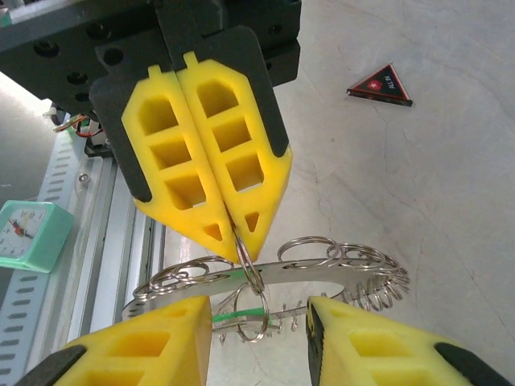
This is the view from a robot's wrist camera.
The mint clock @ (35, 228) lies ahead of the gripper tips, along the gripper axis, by 17.5 cm.
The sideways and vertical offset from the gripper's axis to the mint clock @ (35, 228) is 20.3 cm to the left and 8.3 cm down.
